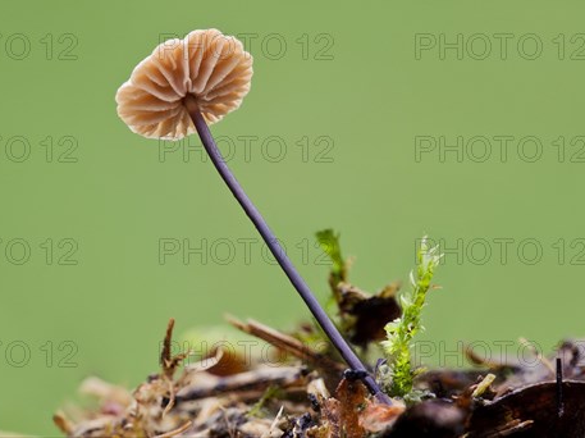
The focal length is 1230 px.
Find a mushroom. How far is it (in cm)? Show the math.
Location: (191, 109)
Opposite edges: (160, 45), (388, 404)
Apparent size = sqrt((388 - 160)^2 + (404 - 45)^2) = 425 px
Real size ≈ 3.8 cm
Depth = focal length * real size / apparent size = 1230 * 3.8 / 425 = 11.0 cm
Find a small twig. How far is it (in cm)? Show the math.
Location: (243, 383)
Opposite edges: (177, 395), (301, 373)
Apparent size = sqrt((301 - 177)^2 + (395 - 373)^2) = 126 px
Real size ≈ 1.3 cm
Depth = focal length * real size / apparent size = 1230 * 1.3 / 126 = 12.7 cm
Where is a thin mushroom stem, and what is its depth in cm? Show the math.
Location: (278, 251)
Opposite edges: (183, 100), (383, 402)
Apparent size = sqrt((383 - 183)^2 + (402 - 100)^2) = 362 px
Real size ≈ 3.0 cm
Depth = focal length * real size / apparent size = 1230 * 3.0 / 362 = 10.2 cm
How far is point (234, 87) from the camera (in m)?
0.114
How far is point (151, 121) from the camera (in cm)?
11.5
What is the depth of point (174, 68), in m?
0.107
